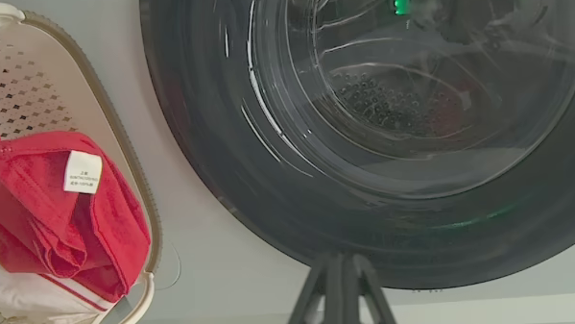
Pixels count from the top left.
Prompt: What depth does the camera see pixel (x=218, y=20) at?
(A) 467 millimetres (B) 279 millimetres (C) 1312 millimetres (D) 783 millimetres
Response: A

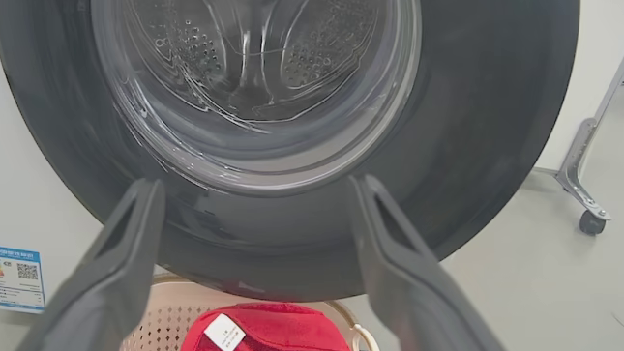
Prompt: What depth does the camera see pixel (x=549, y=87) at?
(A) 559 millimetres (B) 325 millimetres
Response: B

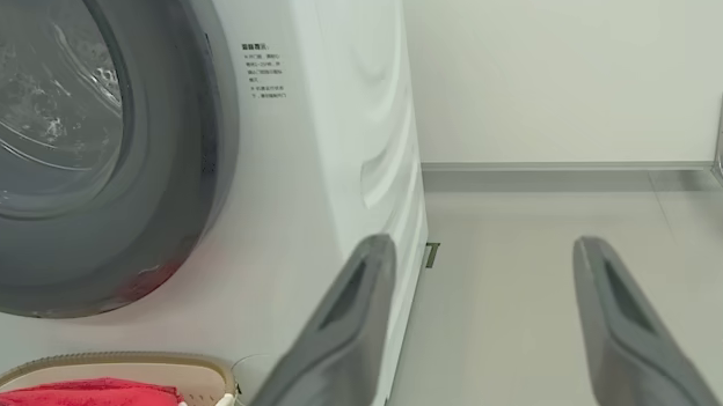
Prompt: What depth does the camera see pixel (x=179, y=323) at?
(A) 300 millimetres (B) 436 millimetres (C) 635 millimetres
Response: C

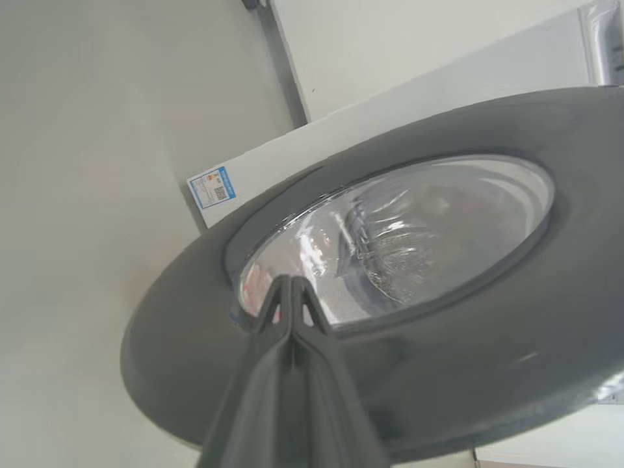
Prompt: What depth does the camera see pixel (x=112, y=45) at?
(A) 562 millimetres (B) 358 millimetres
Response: A

